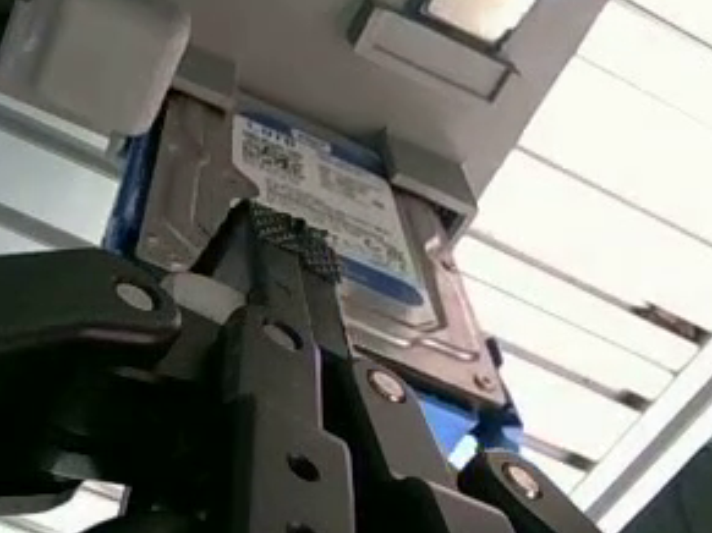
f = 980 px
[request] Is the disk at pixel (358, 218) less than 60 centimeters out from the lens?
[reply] yes
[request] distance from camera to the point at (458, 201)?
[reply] 34.8 centimeters
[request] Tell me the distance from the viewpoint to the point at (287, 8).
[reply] 34.3 centimeters
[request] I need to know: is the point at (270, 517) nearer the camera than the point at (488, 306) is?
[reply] yes
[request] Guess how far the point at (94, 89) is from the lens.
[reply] 21.1 centimeters
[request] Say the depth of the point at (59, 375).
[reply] 10.0 centimeters
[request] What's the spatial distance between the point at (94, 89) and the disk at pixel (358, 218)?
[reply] 11.1 centimeters
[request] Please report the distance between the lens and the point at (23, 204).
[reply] 37.9 centimeters
